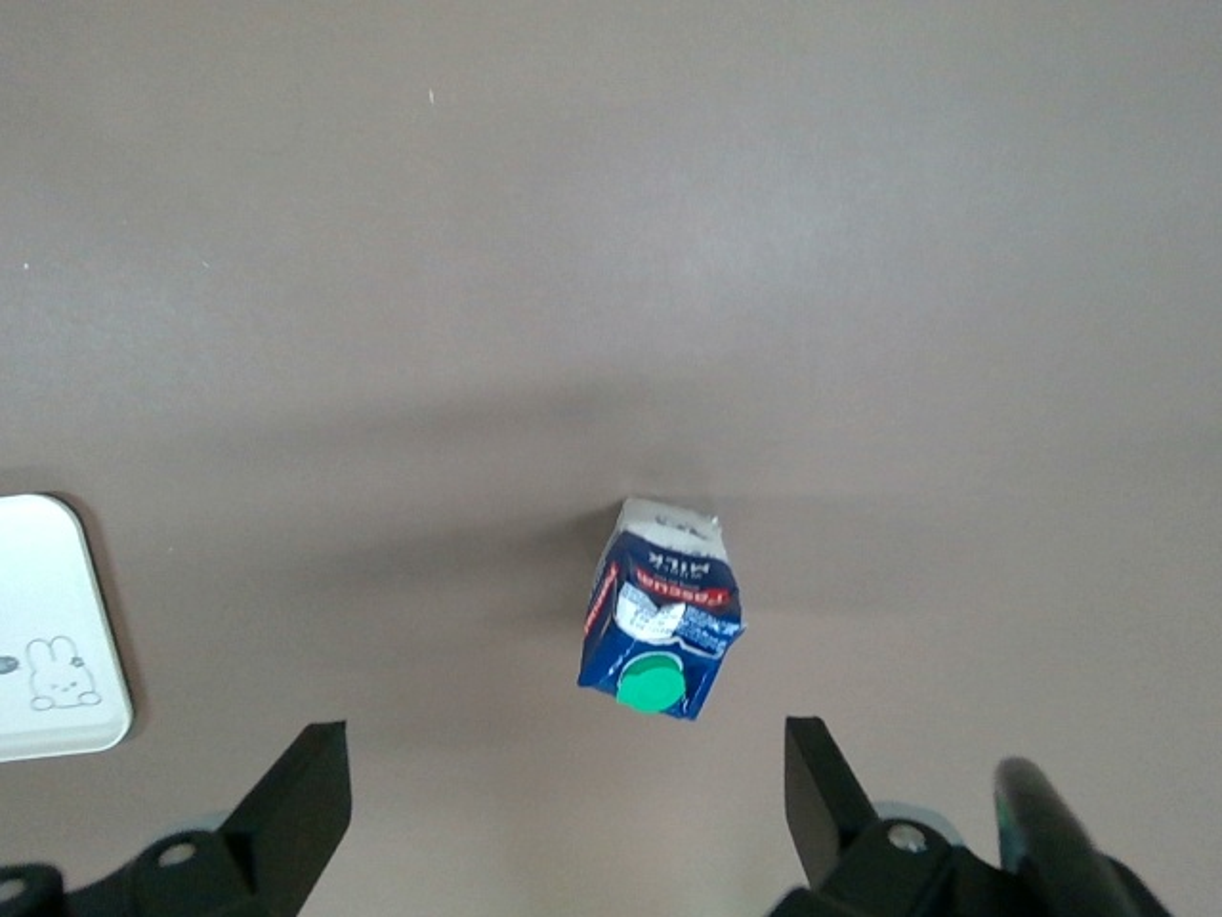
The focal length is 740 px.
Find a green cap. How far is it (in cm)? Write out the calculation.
Location: (652, 682)
Edge pixels: (619, 683), (684, 683)
Size in pixels = 684 - 619 = 65 px
True size: about 3.4 cm
Distance = focal length * true size / size in pixels = 740 * 3.4 / 65 = 38.7 cm
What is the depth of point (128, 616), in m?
0.595
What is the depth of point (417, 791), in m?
0.621
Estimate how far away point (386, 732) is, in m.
0.609
